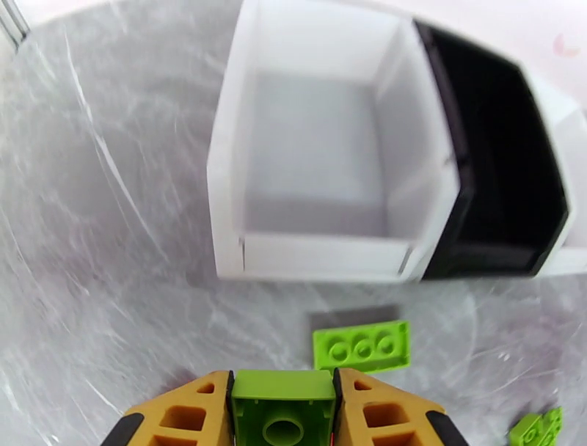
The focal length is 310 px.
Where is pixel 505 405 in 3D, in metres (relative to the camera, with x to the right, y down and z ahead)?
(0.200, 0.156, 0.182)

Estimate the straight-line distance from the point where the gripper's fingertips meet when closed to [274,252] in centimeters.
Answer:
7.8

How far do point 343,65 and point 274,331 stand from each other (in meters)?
0.207

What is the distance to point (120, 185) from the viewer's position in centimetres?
20.2

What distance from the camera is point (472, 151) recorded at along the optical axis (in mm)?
231

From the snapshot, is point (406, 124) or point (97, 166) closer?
point (406, 124)

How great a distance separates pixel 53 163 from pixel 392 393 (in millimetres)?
285

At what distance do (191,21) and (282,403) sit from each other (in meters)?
0.330

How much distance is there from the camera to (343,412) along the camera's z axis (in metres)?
0.067

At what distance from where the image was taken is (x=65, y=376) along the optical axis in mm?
164

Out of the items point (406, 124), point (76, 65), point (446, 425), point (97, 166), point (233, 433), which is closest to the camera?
point (446, 425)

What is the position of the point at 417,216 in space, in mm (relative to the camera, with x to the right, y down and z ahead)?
(75, -10, 163)

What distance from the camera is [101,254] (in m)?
0.189

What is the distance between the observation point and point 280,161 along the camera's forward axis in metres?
0.213

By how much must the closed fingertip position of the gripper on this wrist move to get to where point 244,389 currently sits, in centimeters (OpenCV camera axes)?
(-1.4, -0.5, -1.4)

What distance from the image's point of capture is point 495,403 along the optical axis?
7.20 inches

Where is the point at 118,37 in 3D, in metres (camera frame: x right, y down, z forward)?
(-0.181, -0.212, 0.239)

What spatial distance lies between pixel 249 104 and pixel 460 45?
17.1cm

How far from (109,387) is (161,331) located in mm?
64

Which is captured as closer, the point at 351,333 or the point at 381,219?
the point at 351,333

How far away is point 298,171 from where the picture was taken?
0.212 meters

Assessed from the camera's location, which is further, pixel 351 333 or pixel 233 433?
pixel 351 333

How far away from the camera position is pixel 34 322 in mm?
171

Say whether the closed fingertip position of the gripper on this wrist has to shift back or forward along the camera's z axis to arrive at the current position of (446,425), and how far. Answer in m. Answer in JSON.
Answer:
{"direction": "back", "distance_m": 0.038}

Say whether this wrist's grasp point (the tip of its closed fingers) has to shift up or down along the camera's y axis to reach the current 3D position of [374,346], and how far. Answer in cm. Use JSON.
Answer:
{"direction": "down", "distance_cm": 2.4}

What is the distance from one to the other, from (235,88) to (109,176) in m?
0.131

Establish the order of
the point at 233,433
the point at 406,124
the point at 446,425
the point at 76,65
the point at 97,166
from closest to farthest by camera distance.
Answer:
the point at 446,425
the point at 233,433
the point at 406,124
the point at 97,166
the point at 76,65
